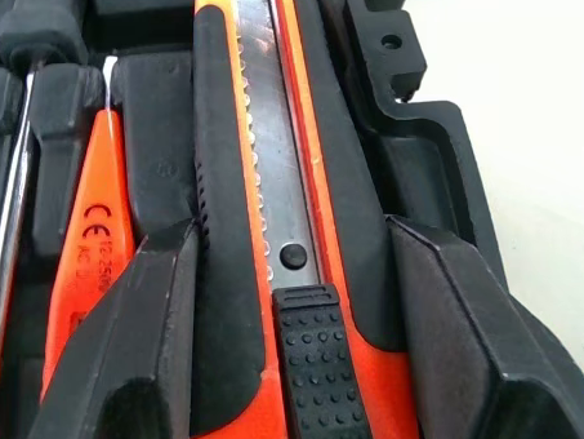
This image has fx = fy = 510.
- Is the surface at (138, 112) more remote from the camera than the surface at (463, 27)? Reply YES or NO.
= NO.
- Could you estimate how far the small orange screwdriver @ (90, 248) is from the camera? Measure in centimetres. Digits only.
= 9.6
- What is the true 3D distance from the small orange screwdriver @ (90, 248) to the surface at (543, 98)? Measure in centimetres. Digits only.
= 11.0
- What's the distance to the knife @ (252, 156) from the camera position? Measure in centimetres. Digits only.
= 10.7
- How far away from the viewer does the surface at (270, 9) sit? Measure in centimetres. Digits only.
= 12.5
